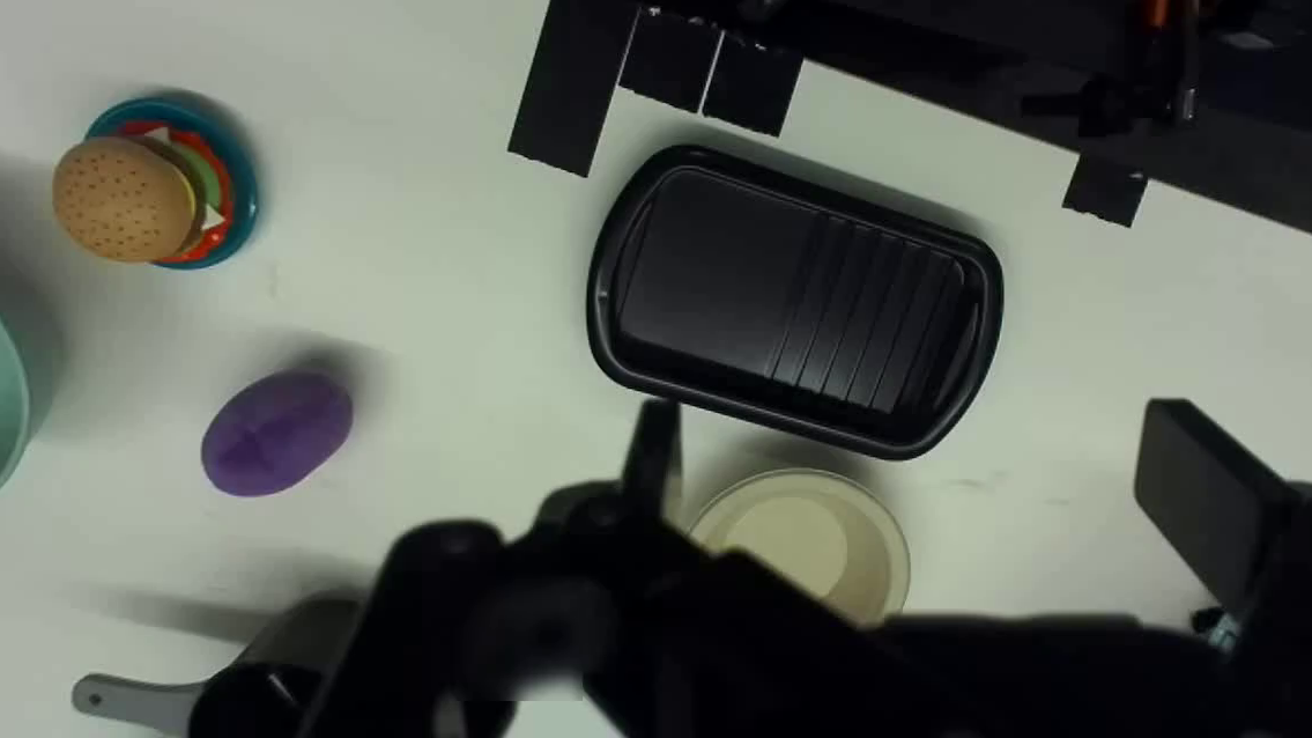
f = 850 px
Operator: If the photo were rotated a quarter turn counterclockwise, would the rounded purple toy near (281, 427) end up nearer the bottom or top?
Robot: bottom
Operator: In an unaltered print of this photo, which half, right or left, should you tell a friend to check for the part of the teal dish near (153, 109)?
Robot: left
